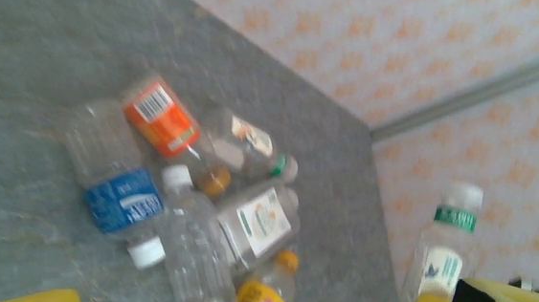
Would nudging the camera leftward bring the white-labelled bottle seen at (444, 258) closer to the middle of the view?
no
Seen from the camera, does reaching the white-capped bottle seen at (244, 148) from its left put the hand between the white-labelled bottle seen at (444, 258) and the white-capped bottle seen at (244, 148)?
no
